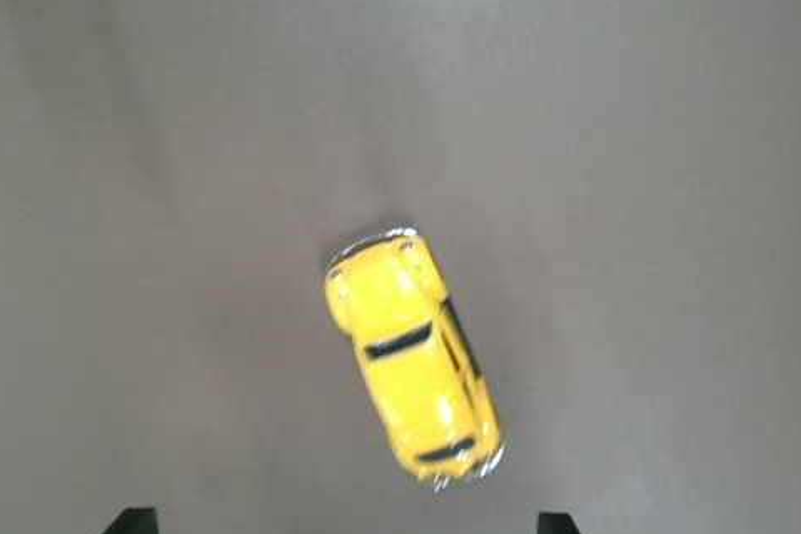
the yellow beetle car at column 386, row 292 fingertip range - 4 inches
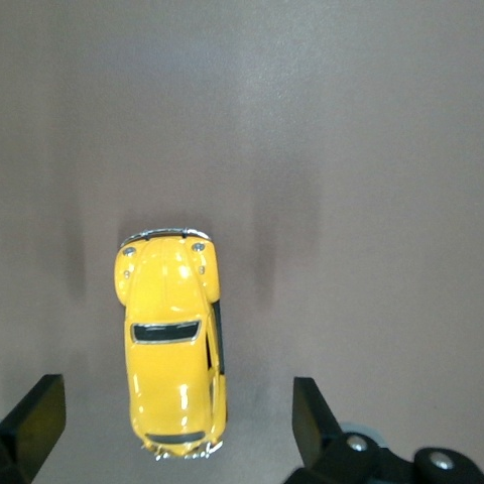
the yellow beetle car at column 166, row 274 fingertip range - 2 inches
